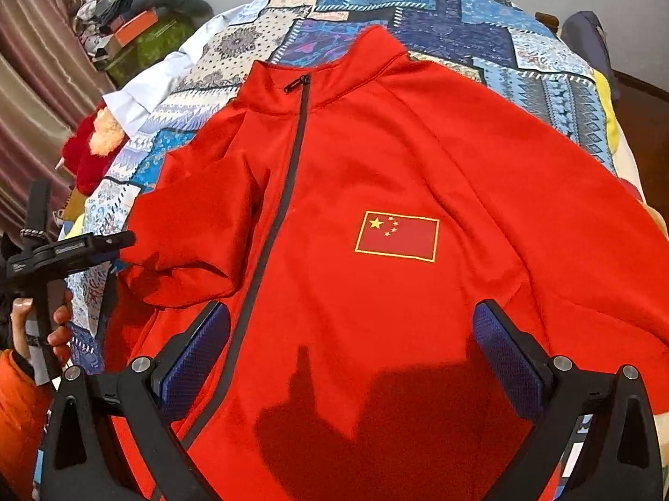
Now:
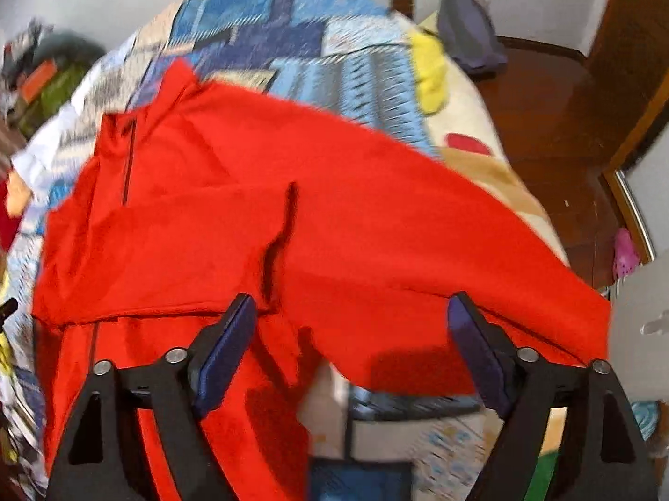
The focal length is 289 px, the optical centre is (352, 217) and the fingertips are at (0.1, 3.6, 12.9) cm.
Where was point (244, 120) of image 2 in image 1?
[475, 114]
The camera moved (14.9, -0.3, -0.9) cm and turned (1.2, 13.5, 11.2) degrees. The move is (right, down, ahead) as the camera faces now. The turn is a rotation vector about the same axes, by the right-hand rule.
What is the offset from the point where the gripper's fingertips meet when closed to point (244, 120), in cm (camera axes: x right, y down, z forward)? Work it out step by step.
Same point in image 1: (475, 114)
Lens distortion: too large to triangulate
Depth ~ 26.4 cm
Right of the camera ~ -10.8 cm
Down from the camera ~ -9.7 cm
From the fingertips = (right, down, depth) - fingertips = (-10.8, -9.7, 26.4) - (0.1, 3.6, 12.9) = (-10.9, -13.3, 13.5) cm
Between the fingers? no
